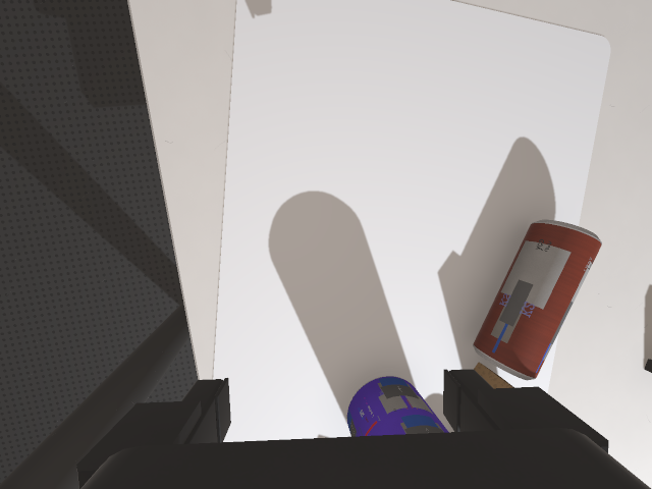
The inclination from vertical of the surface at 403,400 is 0 degrees.
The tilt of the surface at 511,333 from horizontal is 51 degrees.
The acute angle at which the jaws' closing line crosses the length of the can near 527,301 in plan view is 64 degrees.
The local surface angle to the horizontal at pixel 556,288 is 20 degrees.
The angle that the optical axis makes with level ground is 79 degrees.
